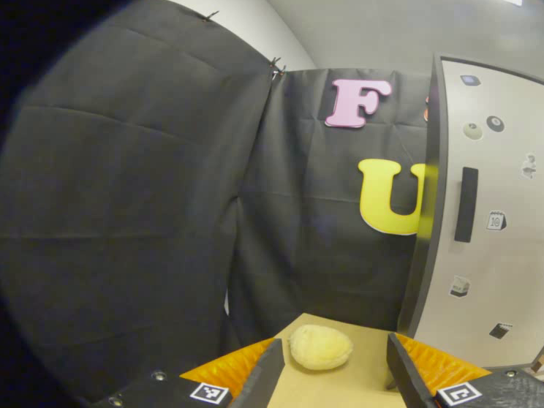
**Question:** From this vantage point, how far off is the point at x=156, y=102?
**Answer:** Estimated at 33 in.

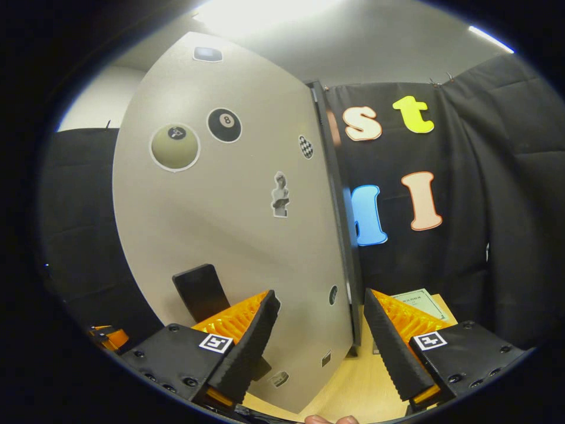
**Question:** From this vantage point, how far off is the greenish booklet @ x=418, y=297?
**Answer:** Estimated at 21 in.

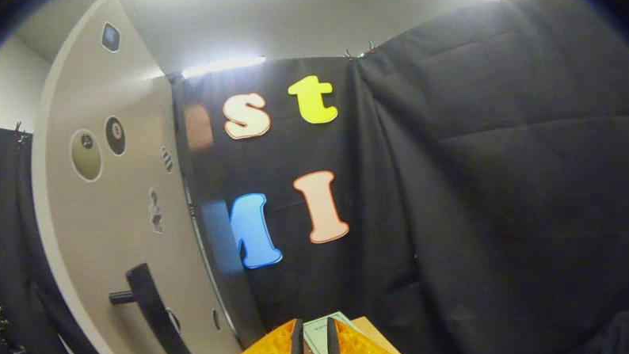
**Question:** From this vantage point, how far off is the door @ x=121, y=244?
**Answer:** Estimated at 6 in.

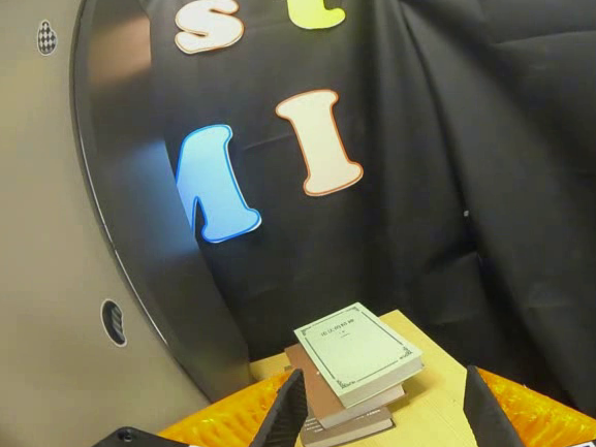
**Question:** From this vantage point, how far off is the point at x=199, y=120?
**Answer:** Estimated at 31 in.

